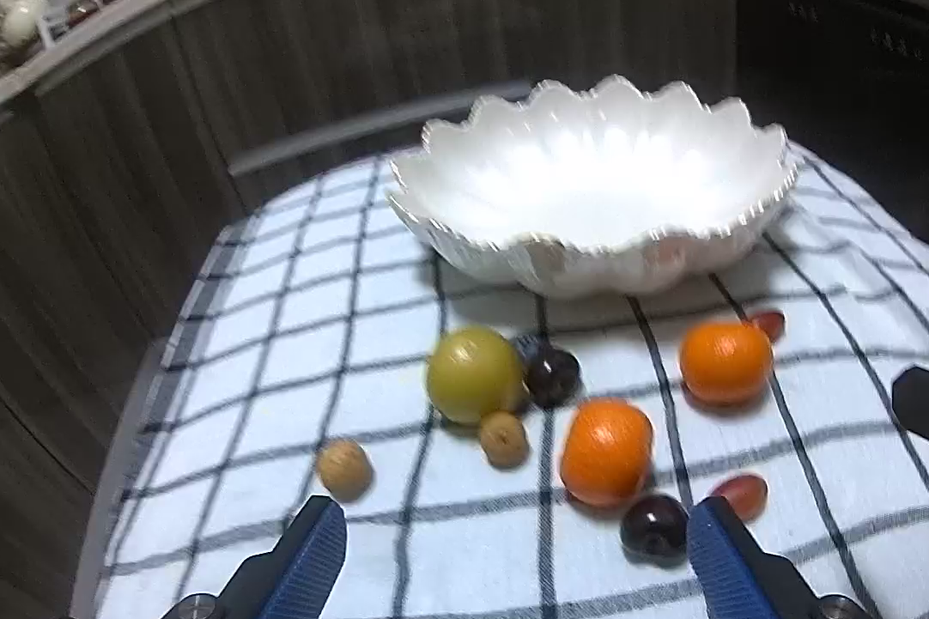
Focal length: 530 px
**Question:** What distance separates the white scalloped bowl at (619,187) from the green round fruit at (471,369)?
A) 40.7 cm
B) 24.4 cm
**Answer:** B)

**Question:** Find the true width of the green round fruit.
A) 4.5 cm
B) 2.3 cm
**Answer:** A)

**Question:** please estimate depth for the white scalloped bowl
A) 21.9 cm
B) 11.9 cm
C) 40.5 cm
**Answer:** C)

